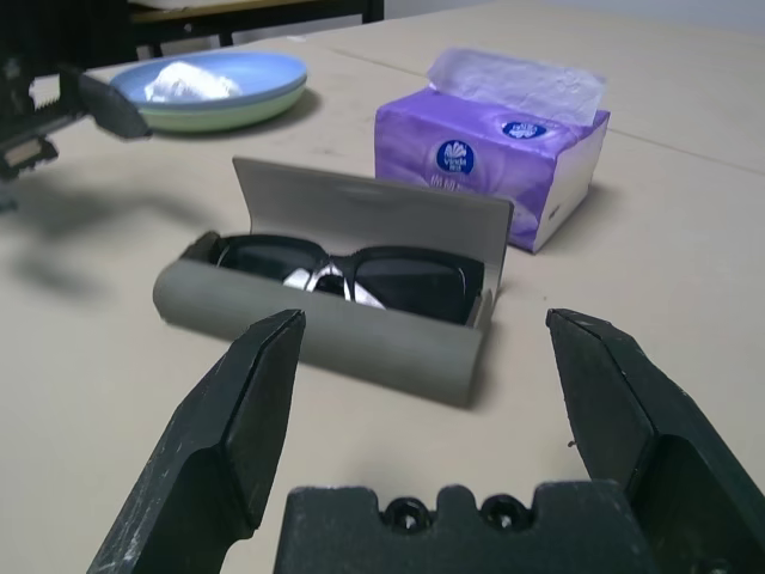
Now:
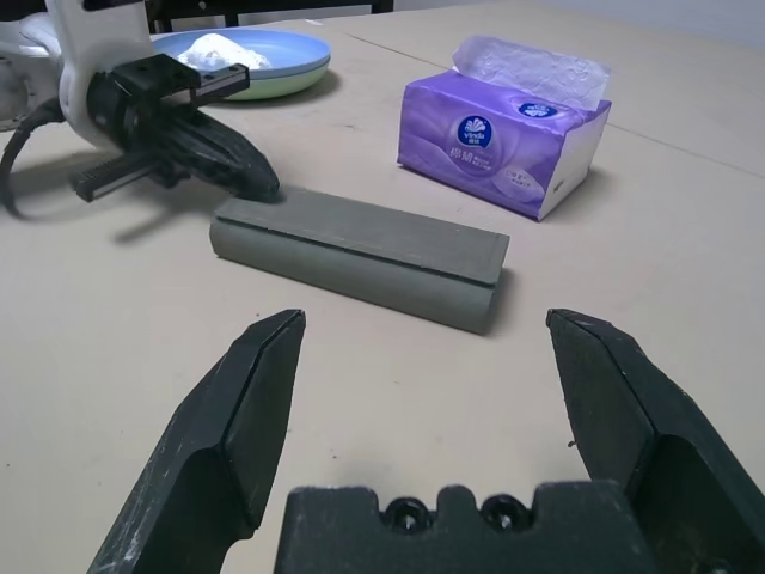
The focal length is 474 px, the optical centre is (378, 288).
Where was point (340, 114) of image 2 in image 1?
[317, 138]
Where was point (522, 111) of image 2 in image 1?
[507, 132]
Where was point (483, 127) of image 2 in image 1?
[464, 152]
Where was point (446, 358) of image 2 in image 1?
[422, 441]
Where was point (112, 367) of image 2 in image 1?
[24, 477]
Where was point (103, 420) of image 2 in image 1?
out of view
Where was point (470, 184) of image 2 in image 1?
hidden
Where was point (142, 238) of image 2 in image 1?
[85, 302]
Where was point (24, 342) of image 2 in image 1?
out of view
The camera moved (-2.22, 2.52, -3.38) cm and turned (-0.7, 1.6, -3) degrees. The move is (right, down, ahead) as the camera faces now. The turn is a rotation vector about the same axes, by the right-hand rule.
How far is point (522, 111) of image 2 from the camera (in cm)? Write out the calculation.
In image 1: (507, 132)
Lens distortion: small
With the camera's turn undone = (507, 132) rotated by (0.7, -1.6, 3) degrees = (501, 133)
Shift in y = 133 − 111 = 22 px
Pixels from centre = 133 − 288 = -155 px
Depth = (focal length × move down − pixels from centre × move ahead) / shift = (474 × 2.52 − (-155) × (-3.38)) / 22 = (1194.48 − 523.9) / 22 = 670.58 / 22 = 30.5 cm
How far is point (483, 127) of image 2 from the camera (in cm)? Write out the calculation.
In image 1: (464, 152)
Lens distortion: small
With the camera's turn undone = (464, 152) rotated by (0.7, -1.6, 3) degrees = (458, 151)
Shift in x = 458 − 483 = -25 px
Pixels from centre = 458 − 378 = 80 px
Depth = (focal length × move right − pixels from centre × move ahead) / shift = (474 × (-2.22) − 80 × (-3.38)) / (-25) = (-1052.28 − (-270.4)) / (-25) = -781.88 / (-25) = 31.3 cm
